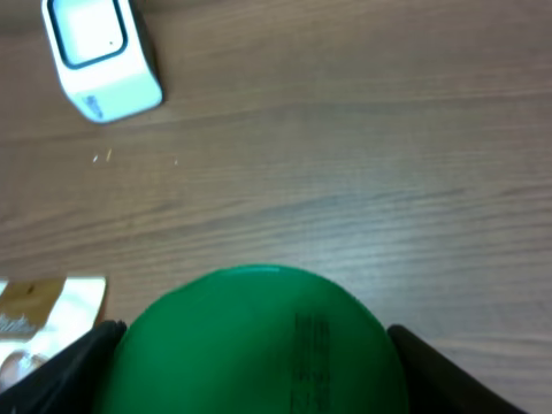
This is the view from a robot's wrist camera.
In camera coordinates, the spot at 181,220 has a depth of 35.6 cm.
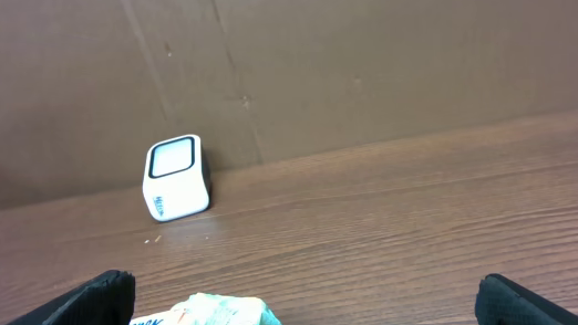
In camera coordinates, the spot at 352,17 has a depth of 53.3 cm.
